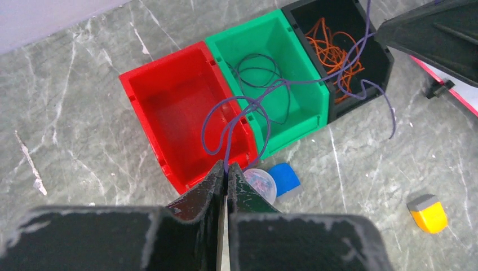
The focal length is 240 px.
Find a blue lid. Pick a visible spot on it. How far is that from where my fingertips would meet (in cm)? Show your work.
Where the fingertips would meet: pixel (228, 165), depth ≈ 14.9 cm
Blue lid: pixel (283, 173), depth ≈ 36.8 cm
Ahead = object depth − fingertip depth = 36.8 − 14.9 = 21.9 cm
Right of the fingertips ≈ 7.4 cm
Down from the fingertips ≈ 3.8 cm
Total distance = √(ahead² + right² + down²) = √(21.9² + 7.4² + 3.8²) = 23.4 cm
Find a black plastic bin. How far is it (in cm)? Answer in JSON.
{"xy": [344, 14], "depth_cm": 38.6}
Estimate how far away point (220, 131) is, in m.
0.385
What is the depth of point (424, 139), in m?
0.429
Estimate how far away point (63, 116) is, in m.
0.363
